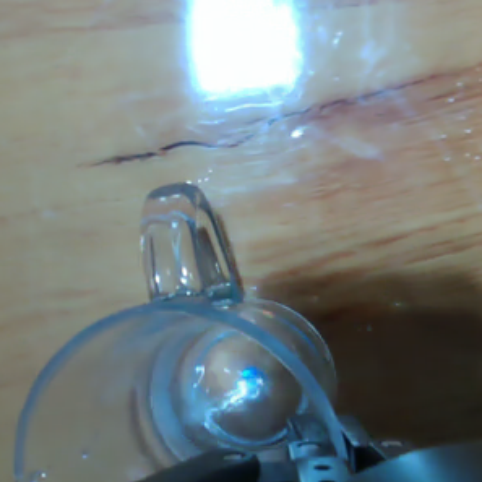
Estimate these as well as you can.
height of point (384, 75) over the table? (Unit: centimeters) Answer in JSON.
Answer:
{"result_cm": 0.0}
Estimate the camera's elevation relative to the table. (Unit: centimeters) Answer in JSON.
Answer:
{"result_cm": 33.7}
